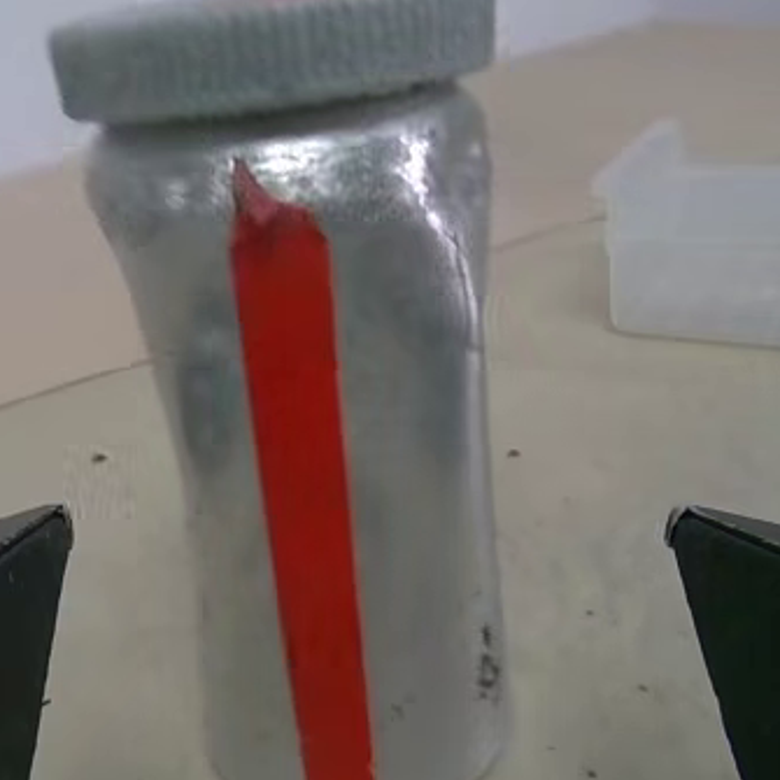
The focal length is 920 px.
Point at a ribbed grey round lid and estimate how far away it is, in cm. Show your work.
Position in the image: (341, 38)
Edges: (59, 81), (492, 14)
Size in pixels = sqrt((492 - 59)**2 + (81 - 14)**2) = 438 px
Real size ~ 4.3 cm
Distance from the camera = focal length * real size / size in pixels = 920 * 4.3 / 438 = 9.0 cm
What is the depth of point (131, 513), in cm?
20.8
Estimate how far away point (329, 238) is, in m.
0.092
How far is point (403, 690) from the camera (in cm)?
12.4
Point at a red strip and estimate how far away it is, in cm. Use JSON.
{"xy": [278, 247], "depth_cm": 9.2}
